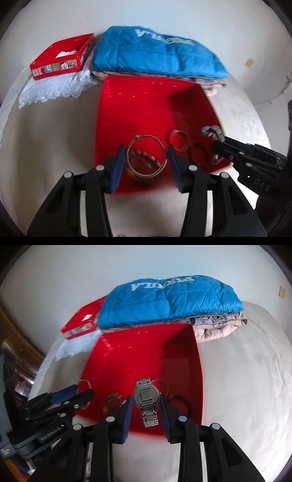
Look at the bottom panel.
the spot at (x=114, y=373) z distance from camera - 297 mm
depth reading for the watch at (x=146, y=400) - 116 mm
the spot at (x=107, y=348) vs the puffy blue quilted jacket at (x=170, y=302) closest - the puffy blue quilted jacket at (x=170, y=302)
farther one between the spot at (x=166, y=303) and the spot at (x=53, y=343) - the spot at (x=53, y=343)
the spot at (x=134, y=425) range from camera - 211 mm
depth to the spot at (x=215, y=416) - 176 mm
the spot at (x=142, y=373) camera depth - 274 mm
